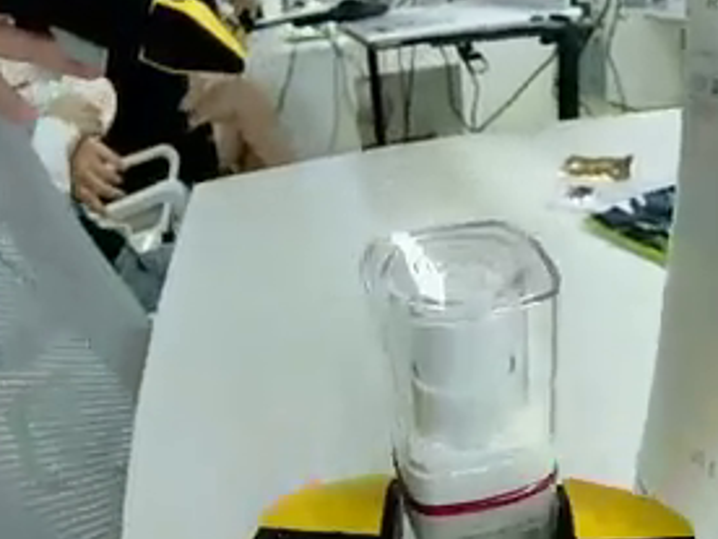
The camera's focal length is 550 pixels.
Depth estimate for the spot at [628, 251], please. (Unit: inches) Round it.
~12 inches
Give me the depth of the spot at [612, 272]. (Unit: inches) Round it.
~12 inches
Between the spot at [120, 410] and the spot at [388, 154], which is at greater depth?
The spot at [388, 154]
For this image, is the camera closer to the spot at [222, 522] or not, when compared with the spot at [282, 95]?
Yes
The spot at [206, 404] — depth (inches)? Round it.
~10 inches
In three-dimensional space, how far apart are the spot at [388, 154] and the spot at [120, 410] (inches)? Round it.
~15 inches
